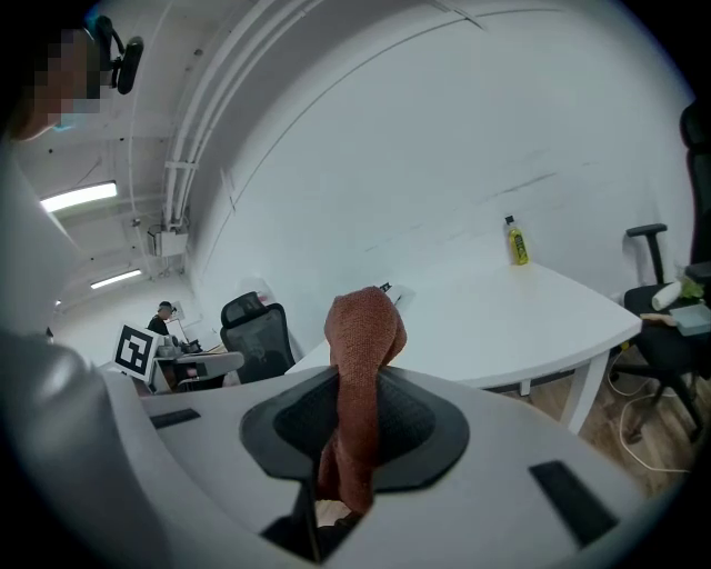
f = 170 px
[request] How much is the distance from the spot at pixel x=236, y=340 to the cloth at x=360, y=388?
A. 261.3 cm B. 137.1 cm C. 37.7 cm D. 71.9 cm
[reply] B
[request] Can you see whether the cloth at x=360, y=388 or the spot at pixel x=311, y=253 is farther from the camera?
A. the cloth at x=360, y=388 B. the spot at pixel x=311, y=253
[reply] B
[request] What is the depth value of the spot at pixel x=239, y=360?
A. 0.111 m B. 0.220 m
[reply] B
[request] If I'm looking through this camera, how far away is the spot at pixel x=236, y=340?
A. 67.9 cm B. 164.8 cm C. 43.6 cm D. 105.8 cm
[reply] D
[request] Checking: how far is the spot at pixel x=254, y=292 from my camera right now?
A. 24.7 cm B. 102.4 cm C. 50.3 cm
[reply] B
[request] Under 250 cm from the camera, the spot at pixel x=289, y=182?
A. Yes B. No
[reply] A
